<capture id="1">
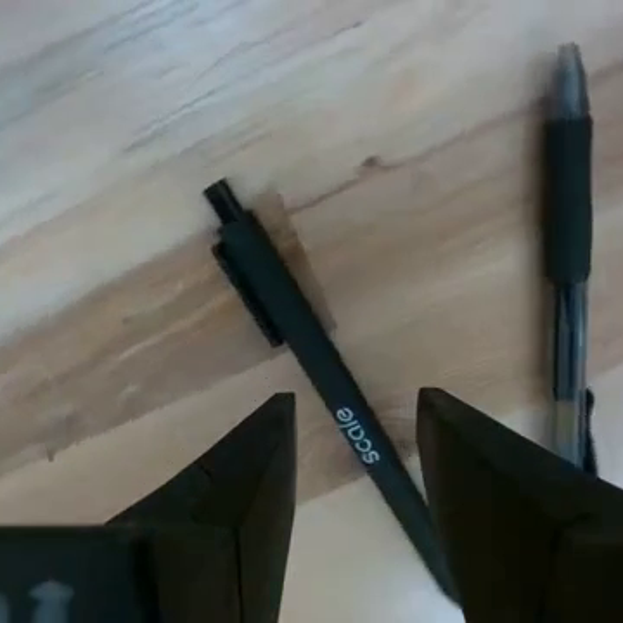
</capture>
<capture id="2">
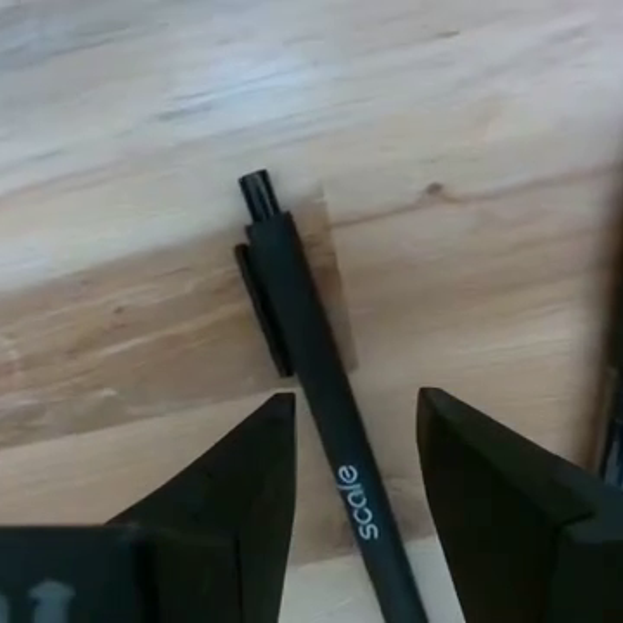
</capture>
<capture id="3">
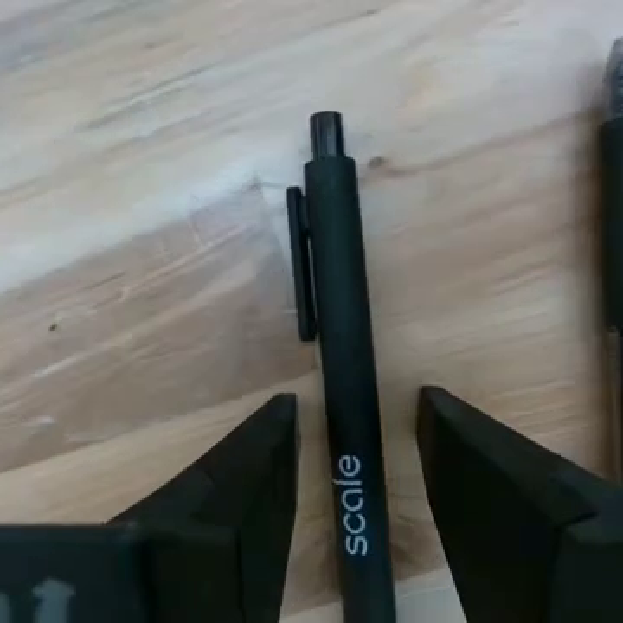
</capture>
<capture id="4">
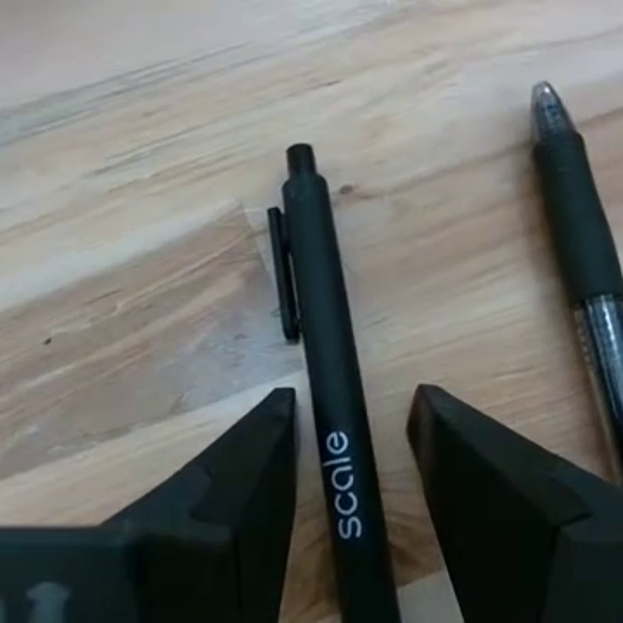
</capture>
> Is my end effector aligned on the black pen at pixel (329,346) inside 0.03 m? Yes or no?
Yes
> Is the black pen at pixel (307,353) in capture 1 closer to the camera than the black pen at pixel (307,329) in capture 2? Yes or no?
No
